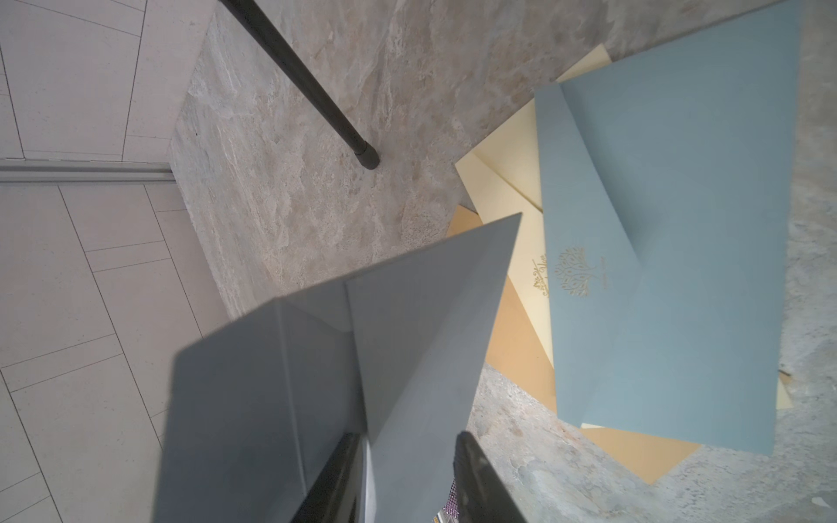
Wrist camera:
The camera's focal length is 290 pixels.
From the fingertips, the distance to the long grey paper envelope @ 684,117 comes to 21.3 cm.
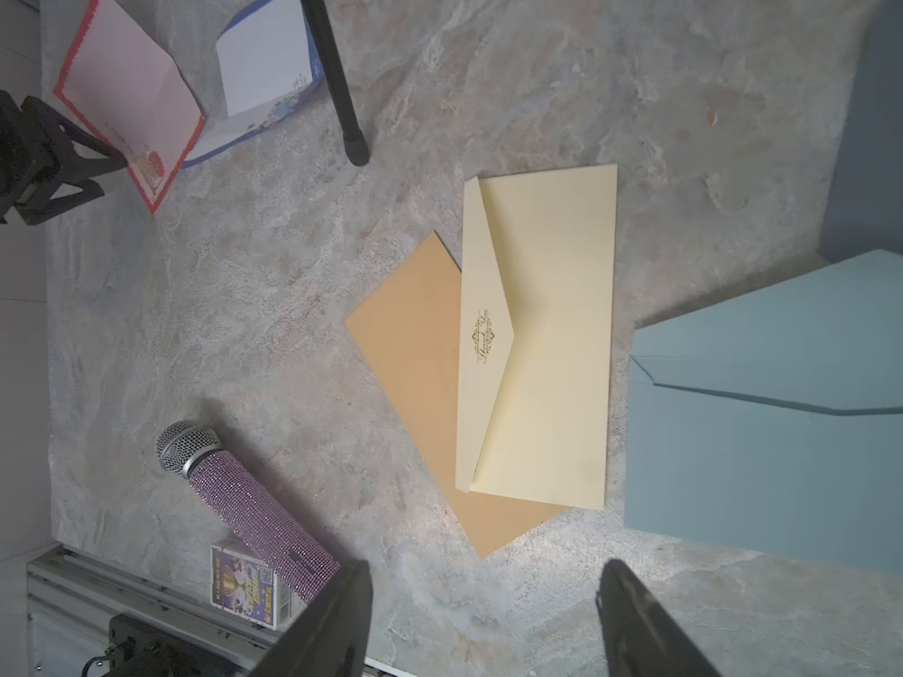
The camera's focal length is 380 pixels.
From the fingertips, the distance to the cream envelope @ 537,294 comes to 21.3 cm.
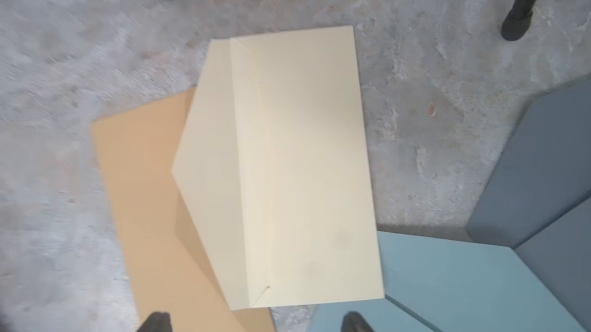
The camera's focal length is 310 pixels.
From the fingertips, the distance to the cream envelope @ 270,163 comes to 18.7 cm.
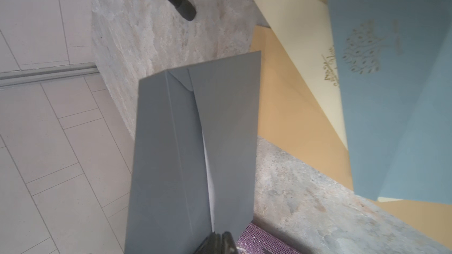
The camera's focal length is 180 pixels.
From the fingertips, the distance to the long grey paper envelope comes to 7.7 cm.
